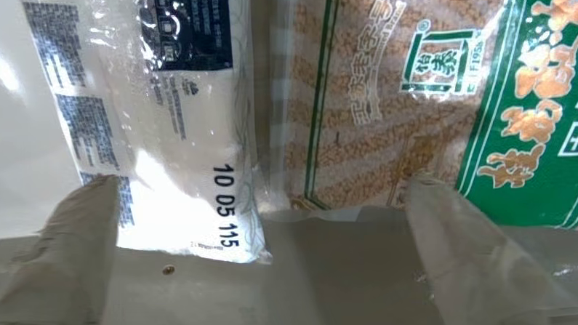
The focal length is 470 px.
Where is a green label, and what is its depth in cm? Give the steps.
Location: (451, 73)
Opposite edges: (409, 53), (481, 69)
Span in the image = sqrt((481 - 409)^2 + (69 - 53)^2) = 74 px
Actual span ≈ 3.1 cm
Depth = focal length * actual span / span in the image = 470 * 3.1 / 74 = 19.7 cm
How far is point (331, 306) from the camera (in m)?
0.260
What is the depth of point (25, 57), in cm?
22.7
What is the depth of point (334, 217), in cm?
27.4
